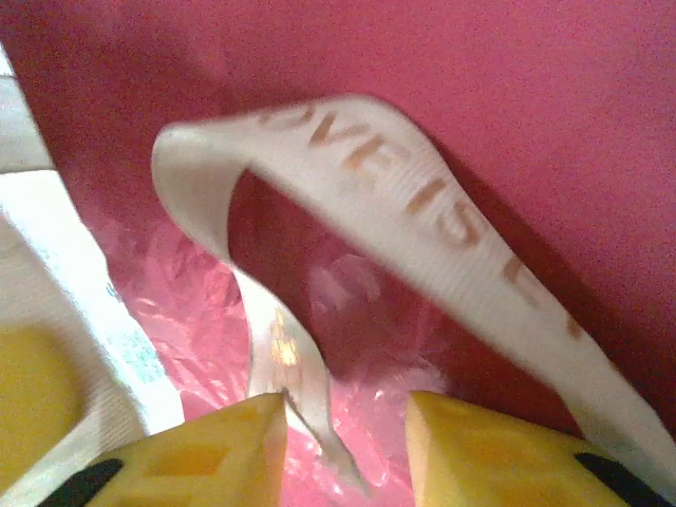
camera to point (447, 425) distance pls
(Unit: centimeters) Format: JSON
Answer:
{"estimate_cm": 7.2}
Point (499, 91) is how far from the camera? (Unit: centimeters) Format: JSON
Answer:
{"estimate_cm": 6.0}
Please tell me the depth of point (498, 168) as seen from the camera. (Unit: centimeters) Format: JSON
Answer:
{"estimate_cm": 6.5}
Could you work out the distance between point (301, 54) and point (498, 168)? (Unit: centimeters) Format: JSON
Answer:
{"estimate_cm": 4.1}
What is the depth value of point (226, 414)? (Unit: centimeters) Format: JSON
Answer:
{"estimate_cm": 7.8}
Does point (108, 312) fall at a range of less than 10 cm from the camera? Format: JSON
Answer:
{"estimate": false}
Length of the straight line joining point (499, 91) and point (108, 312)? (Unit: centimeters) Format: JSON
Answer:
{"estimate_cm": 26.1}
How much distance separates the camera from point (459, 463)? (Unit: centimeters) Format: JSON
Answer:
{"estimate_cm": 6.1}
